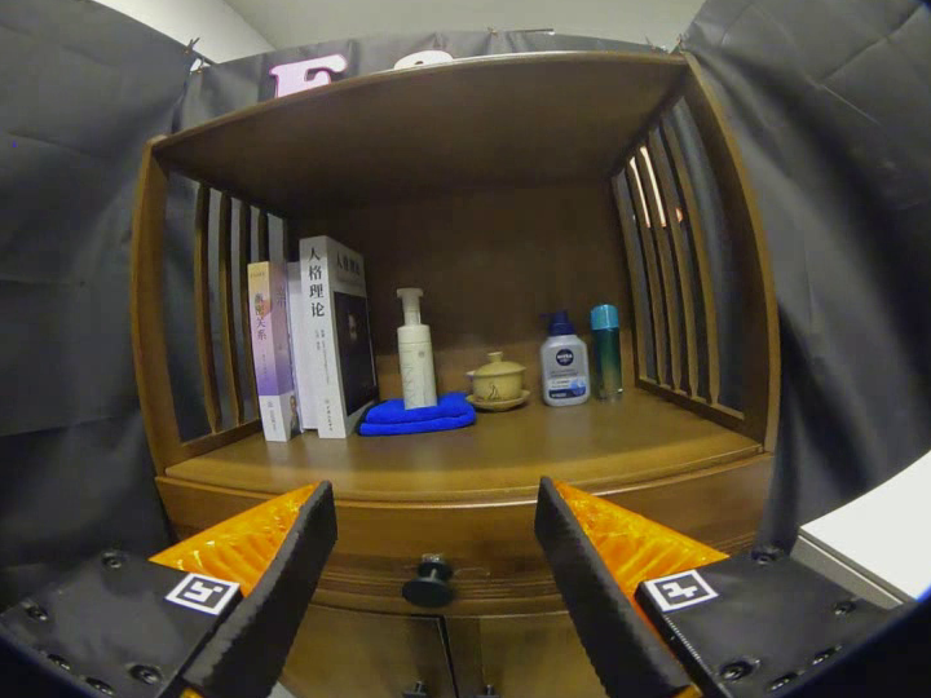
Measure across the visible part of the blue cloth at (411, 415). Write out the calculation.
Real size ≈ 13.0 cm
Edge pixels: (362, 421), (473, 408)
Size in the image = sqrt((473 - 362)^2 + (421 - 408)^2) = 112 px
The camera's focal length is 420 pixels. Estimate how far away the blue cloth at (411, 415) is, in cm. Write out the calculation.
Distance from the camera = focal length * real size / size in the image = 420 * 13.0 / 112 = 48.8 cm
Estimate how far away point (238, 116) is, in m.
0.332
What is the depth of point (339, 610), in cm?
29.0
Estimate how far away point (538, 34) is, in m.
1.245
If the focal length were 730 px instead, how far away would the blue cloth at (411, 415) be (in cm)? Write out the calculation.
Distance from the camera = focal length * real size / size in the image = 730 * 13.0 / 112 = 84.7 cm
